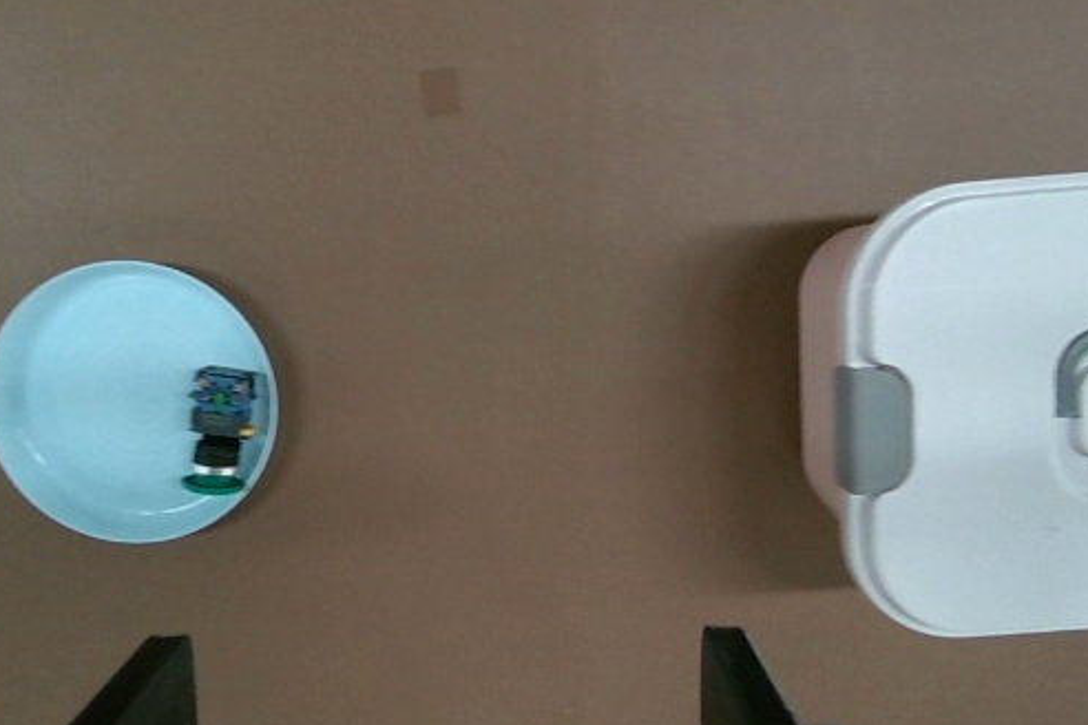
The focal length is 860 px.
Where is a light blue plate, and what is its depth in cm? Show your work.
Location: (89, 372)
Edges: (130, 261), (130, 542)
Size in the image = 542 - 261 = 281 px
Real size ≈ 18.3 cm
Depth = focal length · real size / size in the image = 860 · 18.3 / 281 = 56.0 cm
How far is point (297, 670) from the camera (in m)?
0.59
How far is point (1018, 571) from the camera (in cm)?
44.2
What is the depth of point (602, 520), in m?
0.58
